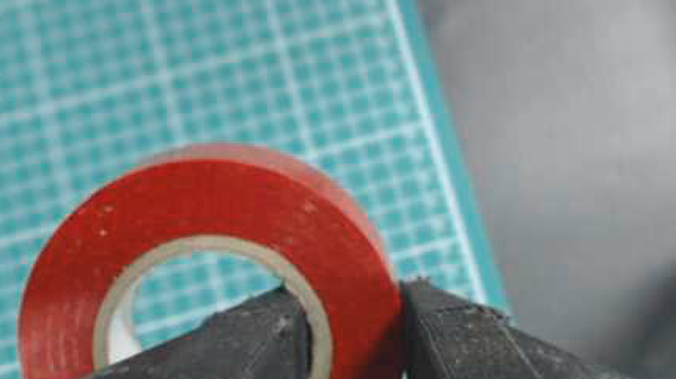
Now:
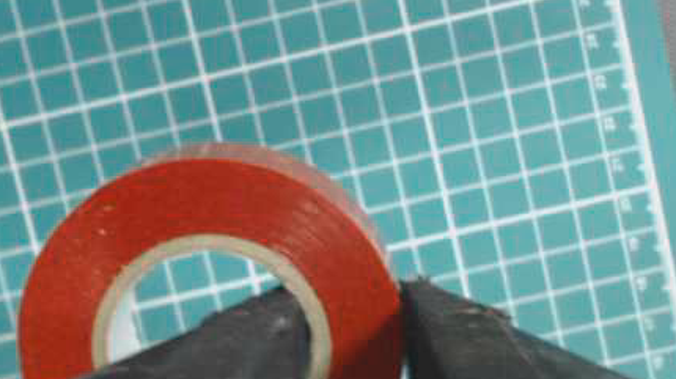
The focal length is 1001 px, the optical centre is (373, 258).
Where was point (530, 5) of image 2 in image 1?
[417, 251]
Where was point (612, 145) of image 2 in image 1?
hidden
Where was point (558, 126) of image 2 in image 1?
hidden
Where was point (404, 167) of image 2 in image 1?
hidden
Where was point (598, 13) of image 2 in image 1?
[458, 254]
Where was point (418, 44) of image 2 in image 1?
hidden
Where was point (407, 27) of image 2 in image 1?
hidden
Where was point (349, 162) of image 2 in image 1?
hidden
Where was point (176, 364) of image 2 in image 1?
on the gripper
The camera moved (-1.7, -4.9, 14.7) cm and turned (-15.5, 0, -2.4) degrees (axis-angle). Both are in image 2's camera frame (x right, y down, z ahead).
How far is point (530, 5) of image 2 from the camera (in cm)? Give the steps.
Match in image 1: (417, 251)
Lens distortion: small
With the camera's turn undone = (417, 251) rotated by (15.5, 0, 2.4) degrees = (425, -25)
Shift in x = 425 − 530 = -105 px
Pixels from centre = 425 − 373 = 52 px
Depth = (focal length × move right − pixels from centre × move ahead) / shift = (1001 × (-1.7) − 52 × 14.7) / (-105) = (-1701.7 − 764.4) / (-105) = -2466.1 / (-105) = 23.5 cm
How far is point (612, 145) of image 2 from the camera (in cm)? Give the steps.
Match in image 1: hidden, so can't triangulate
Depth by eye ≈ 24.1 cm
